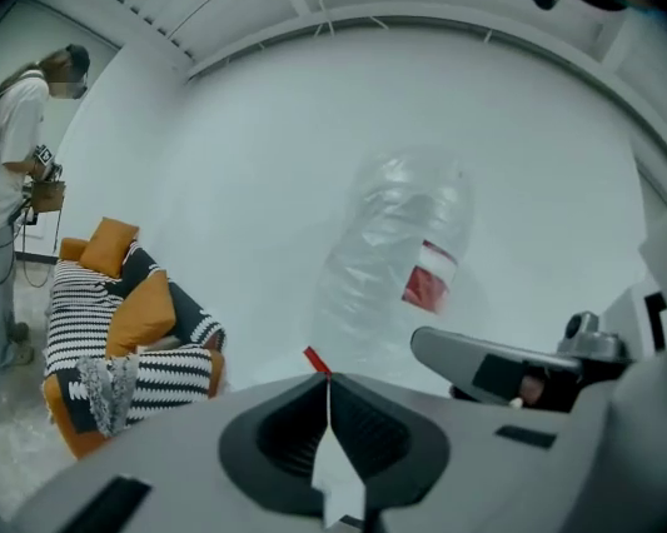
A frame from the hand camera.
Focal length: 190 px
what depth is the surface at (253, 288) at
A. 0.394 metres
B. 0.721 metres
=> B
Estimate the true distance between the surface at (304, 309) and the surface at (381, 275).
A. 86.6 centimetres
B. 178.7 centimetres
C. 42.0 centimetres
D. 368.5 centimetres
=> C
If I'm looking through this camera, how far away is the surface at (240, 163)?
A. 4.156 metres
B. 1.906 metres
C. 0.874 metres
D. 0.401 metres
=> C
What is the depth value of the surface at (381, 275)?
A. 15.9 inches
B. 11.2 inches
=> B
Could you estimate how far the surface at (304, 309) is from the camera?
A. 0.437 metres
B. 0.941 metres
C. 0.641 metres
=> C
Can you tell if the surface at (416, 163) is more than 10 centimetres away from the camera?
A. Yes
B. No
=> A
